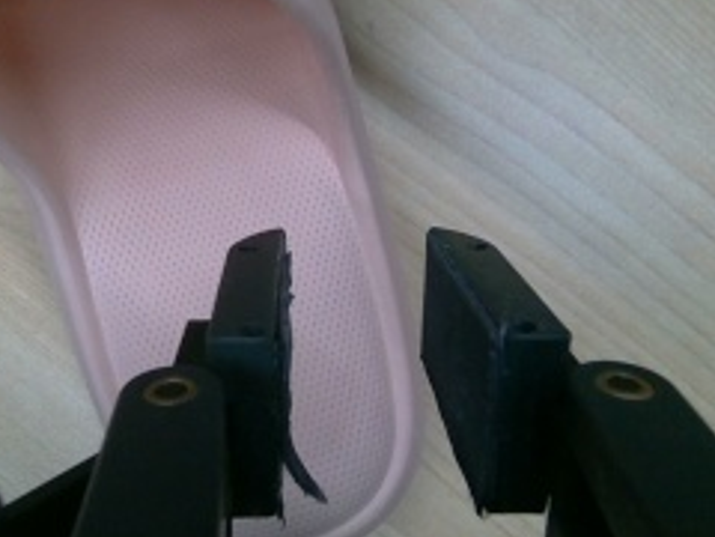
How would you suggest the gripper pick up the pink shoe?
Pinch its raised side rim.
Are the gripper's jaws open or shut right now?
They're open.
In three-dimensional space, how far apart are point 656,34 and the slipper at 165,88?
From point 656,34 to the slipper at 165,88 it is 15.4 cm.
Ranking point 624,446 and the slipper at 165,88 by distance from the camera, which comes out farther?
Of point 624,446 and the slipper at 165,88, the one sitting further away is the slipper at 165,88.
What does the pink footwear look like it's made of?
Soft foam or rubber.
